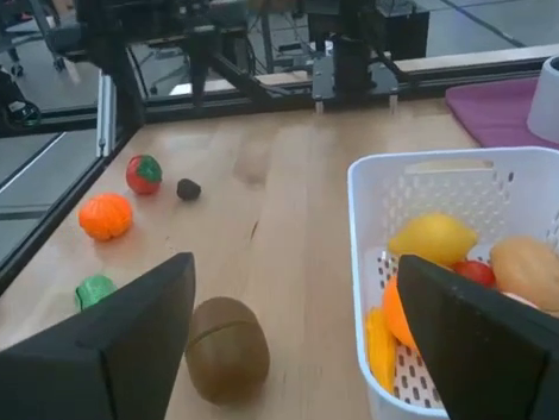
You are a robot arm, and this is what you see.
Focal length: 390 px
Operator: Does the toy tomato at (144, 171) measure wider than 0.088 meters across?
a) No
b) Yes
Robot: a
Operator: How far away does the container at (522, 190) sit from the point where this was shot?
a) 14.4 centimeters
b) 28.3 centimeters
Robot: b
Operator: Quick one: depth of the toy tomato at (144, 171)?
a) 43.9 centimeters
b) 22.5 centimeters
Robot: a
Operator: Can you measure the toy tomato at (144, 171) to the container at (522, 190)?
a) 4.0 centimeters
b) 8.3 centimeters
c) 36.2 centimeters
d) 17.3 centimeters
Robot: c
